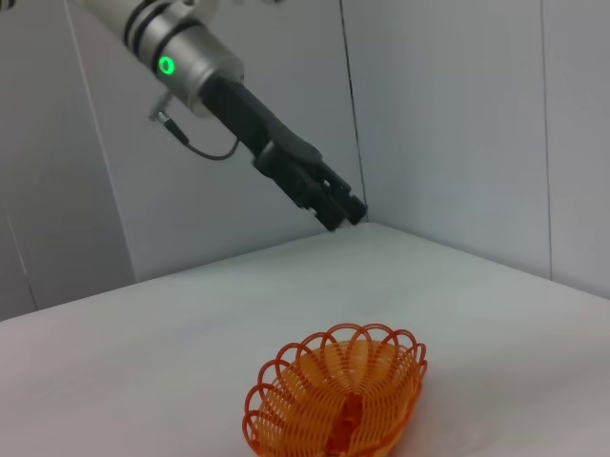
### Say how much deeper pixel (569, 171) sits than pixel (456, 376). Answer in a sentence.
Along the optical axis, pixel (569, 171) lies beyond pixel (456, 376) by 10.5 centimeters.

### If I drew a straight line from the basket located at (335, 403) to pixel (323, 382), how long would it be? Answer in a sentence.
The basket located at (335, 403) and pixel (323, 382) sit about 2.4 centimeters from each other.

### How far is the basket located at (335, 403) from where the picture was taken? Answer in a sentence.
The basket located at (335, 403) appears at a camera distance of 42.1 centimeters.

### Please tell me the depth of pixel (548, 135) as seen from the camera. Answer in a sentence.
The depth of pixel (548, 135) is 60.4 centimeters.

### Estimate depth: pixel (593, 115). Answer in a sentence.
Along the camera's viewing axis, pixel (593, 115) is 54.7 centimeters out.

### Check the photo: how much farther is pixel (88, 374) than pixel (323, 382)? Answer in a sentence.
Depth-wise, pixel (88, 374) exceeds pixel (323, 382) by 15.5 centimeters.

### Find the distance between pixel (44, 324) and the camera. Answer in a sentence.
The z-distance from the camera to pixel (44, 324) is 76.2 centimeters.

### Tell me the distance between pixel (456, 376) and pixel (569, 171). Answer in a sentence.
In the real scene, pixel (456, 376) and pixel (569, 171) are separated by 25.3 centimeters, point to point.

